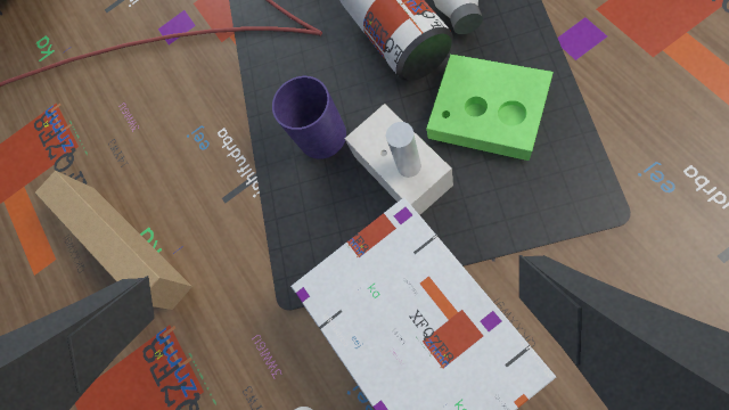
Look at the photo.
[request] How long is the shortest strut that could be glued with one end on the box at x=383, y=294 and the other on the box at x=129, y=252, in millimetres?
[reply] 138
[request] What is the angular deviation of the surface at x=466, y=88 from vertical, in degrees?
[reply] 90
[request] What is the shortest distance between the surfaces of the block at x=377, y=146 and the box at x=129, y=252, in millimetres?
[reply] 211
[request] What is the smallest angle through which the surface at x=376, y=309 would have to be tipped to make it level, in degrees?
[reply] 0
